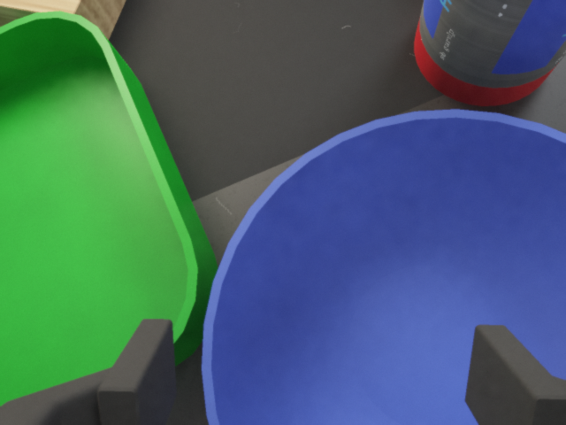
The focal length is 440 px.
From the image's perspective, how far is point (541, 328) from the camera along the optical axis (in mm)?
162

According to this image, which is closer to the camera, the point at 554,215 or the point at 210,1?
the point at 554,215

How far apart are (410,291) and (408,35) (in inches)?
4.73

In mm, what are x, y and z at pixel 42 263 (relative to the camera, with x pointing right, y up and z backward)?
(-107, -23, -197)

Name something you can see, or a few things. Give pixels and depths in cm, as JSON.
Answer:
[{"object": "bowl", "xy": [390, 273], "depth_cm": 17.5}]

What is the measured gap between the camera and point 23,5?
0.680 feet

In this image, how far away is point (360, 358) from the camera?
16.8 cm

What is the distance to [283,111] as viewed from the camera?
0.206 m

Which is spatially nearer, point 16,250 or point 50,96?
point 16,250

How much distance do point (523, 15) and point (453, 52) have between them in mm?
33

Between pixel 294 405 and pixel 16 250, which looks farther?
pixel 16 250

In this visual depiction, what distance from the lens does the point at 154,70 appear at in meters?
0.221

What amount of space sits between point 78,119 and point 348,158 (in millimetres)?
139

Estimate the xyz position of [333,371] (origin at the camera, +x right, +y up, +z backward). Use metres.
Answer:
(0.019, -0.061, -0.168)

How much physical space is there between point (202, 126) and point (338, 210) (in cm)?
8.2

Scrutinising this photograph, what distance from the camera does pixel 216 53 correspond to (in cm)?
21.9

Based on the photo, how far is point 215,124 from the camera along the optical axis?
0.683 ft

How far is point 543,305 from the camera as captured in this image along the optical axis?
16.3cm
